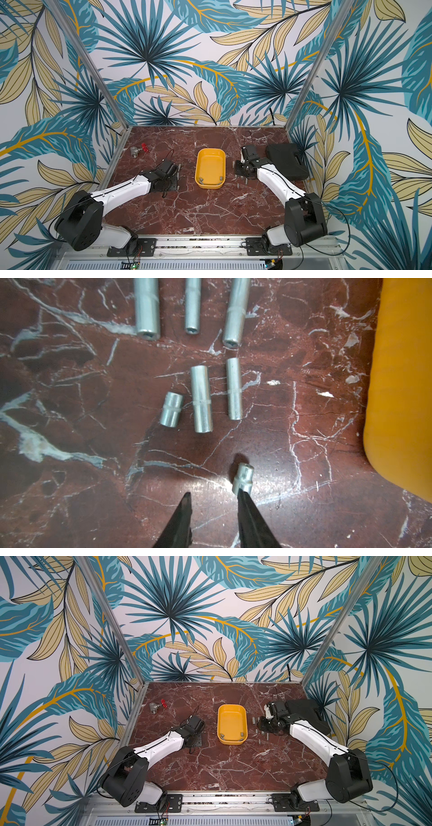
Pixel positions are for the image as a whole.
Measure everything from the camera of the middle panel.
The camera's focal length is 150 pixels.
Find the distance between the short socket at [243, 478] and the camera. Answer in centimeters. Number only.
12.8
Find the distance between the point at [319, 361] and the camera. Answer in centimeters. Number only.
13.3
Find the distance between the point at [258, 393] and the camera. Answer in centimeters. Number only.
13.1
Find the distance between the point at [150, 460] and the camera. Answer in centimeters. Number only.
12.8
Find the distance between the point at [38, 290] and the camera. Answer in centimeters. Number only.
11.4
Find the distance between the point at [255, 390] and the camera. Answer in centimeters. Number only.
13.1
